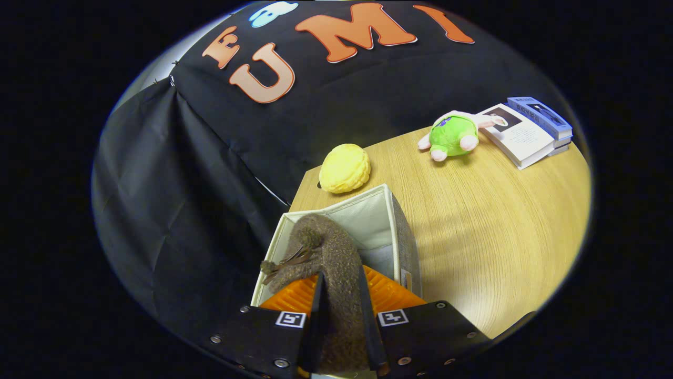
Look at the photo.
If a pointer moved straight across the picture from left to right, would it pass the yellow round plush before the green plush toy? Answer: yes
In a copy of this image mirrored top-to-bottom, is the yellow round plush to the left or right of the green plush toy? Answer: left
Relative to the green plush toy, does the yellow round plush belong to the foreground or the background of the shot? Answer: the background
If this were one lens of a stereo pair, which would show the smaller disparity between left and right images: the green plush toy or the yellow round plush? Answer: the yellow round plush
